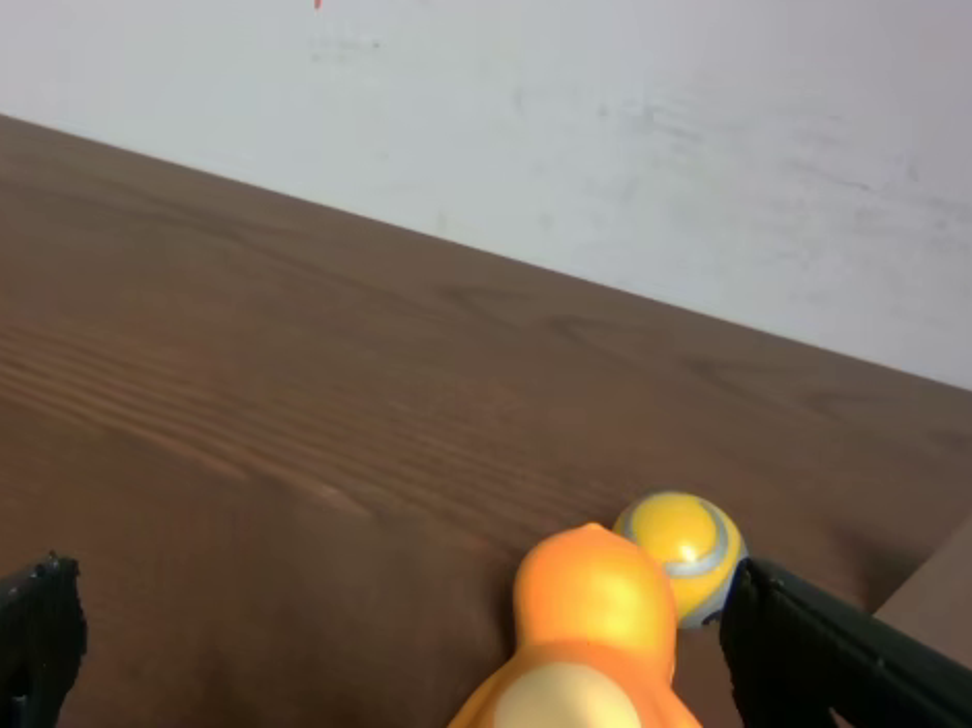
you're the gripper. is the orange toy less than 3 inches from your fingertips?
no
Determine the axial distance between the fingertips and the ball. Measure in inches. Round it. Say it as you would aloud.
six inches
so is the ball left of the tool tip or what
no
